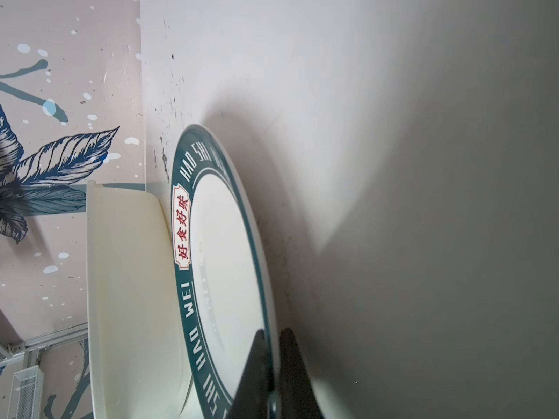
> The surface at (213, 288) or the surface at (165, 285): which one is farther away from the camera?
surface at (165, 285)
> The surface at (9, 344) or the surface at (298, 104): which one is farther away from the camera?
surface at (9, 344)
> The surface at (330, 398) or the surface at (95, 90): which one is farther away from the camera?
surface at (95, 90)
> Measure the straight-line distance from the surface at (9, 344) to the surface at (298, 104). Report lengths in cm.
117.3
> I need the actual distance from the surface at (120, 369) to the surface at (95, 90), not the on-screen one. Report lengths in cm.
43.4
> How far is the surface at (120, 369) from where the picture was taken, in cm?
21.1
